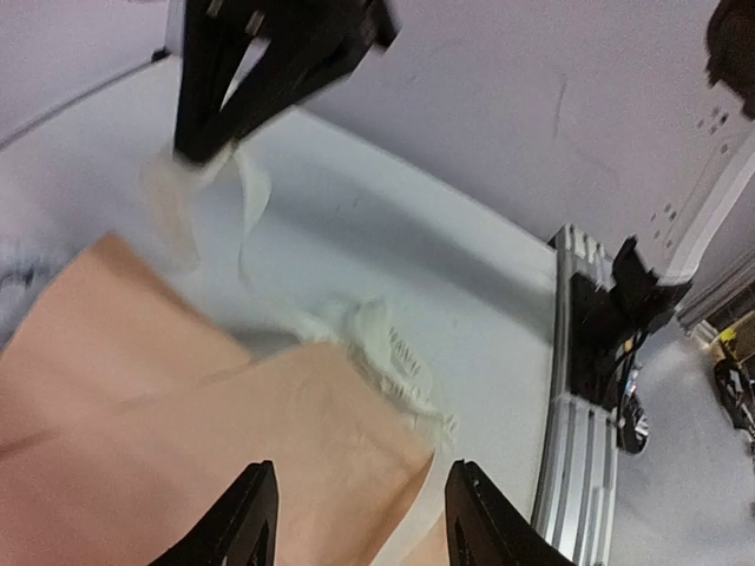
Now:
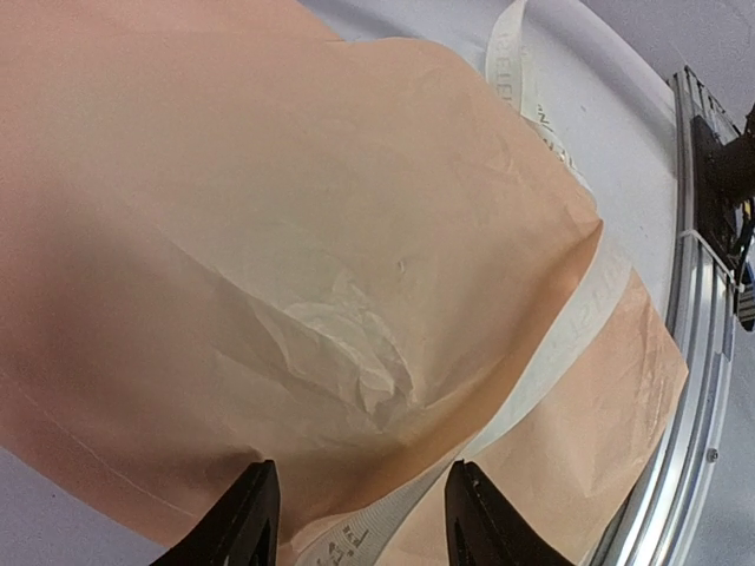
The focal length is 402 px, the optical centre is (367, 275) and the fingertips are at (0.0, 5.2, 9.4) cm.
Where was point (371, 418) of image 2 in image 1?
out of view
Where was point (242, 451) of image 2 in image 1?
out of view
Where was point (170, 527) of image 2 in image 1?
out of view
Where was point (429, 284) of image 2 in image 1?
[305, 527]
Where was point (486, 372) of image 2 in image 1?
out of view
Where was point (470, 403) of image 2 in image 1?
out of view
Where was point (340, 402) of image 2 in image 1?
out of view
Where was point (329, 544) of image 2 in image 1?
out of view
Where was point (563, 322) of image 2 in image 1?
[403, 529]
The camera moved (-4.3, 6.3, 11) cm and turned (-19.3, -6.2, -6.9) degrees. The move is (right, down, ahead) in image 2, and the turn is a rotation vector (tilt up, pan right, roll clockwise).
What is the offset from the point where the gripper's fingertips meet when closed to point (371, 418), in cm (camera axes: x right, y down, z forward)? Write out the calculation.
In image 1: out of view, so can't triangulate
Depth by eye ≈ 10.7 cm
Right of the camera ≈ 0.1 cm
Down from the camera ≈ 4.0 cm
From the fingertips = (right, down, depth) - fingertips = (0.1, 4.0, 10.7) - (0.0, 5.2, 9.4) = (0.1, -1.2, 1.3) cm
Between the fingers? no
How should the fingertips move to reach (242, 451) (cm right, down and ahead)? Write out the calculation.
In image 1: out of view, so can't triangulate
Depth by eye ≈ 10.4 cm
Right of the camera ≈ -3.6 cm
Down from the camera ≈ 5.0 cm
From the fingertips = (right, down, depth) - fingertips = (-3.6, 5.0, 10.4) - (0.0, 5.2, 9.4) = (-3.6, -0.2, 1.0) cm
Between the fingers? maybe
